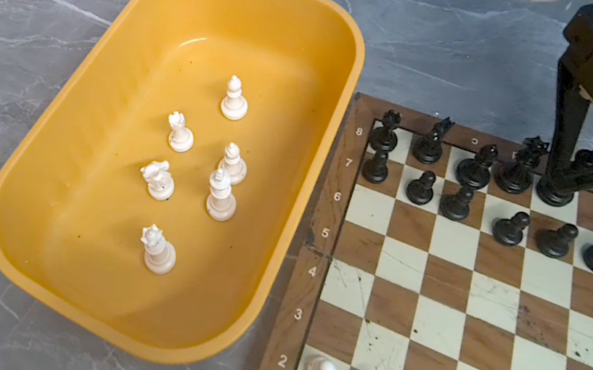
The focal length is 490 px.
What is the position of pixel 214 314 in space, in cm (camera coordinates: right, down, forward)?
(-5.2, 7.1, 29.4)

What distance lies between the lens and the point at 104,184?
325mm

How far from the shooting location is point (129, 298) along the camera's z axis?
0.961 ft

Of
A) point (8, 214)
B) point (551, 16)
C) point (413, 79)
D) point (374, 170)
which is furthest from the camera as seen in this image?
point (551, 16)

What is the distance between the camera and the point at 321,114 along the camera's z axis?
35.8 centimetres

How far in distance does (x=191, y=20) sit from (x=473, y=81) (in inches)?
8.72

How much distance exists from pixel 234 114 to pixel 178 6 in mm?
90

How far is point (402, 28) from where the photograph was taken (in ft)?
1.37

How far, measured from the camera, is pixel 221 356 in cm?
28.9

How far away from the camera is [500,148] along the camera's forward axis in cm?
35.4

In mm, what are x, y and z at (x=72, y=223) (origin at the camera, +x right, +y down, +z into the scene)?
(-152, 24, 310)

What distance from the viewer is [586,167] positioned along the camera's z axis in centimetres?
29.0

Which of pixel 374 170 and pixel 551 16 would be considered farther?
pixel 551 16

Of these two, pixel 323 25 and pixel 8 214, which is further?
pixel 323 25

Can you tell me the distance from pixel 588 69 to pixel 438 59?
0.18 metres

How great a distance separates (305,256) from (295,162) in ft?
0.22

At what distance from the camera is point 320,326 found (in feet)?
0.94

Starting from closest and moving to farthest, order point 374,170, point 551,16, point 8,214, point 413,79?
1. point 8,214
2. point 374,170
3. point 413,79
4. point 551,16

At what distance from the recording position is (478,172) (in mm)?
331

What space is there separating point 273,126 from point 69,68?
0.17 m

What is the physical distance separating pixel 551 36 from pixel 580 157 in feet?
0.54

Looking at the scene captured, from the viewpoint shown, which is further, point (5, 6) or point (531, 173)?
point (5, 6)

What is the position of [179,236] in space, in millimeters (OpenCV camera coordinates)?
(-79, 31, 313)
